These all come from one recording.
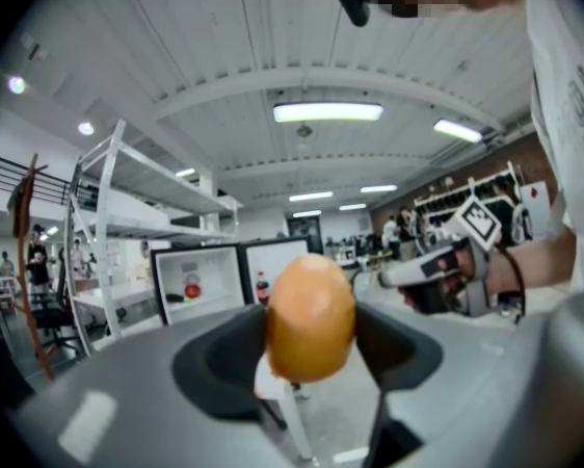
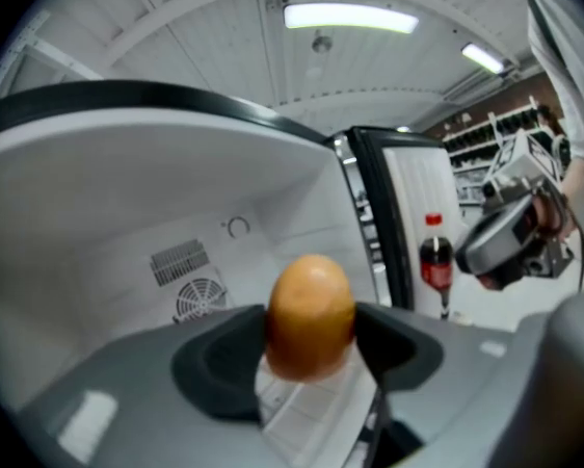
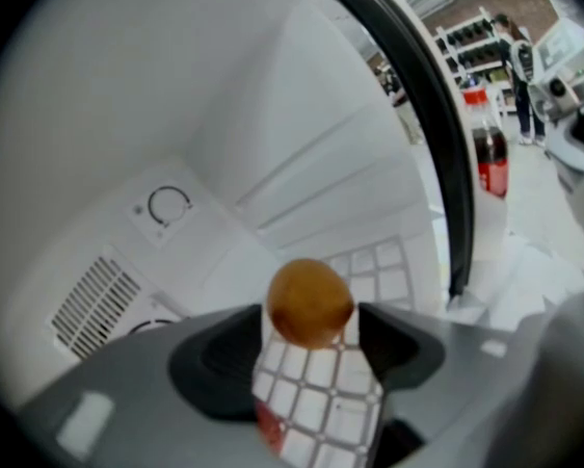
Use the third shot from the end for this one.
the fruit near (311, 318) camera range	10 centimetres
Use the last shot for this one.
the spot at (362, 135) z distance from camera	10 centimetres
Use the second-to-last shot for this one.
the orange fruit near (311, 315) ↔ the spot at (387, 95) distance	371 centimetres
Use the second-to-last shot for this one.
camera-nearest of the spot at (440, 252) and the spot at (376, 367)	the spot at (376, 367)
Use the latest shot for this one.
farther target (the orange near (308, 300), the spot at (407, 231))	the spot at (407, 231)
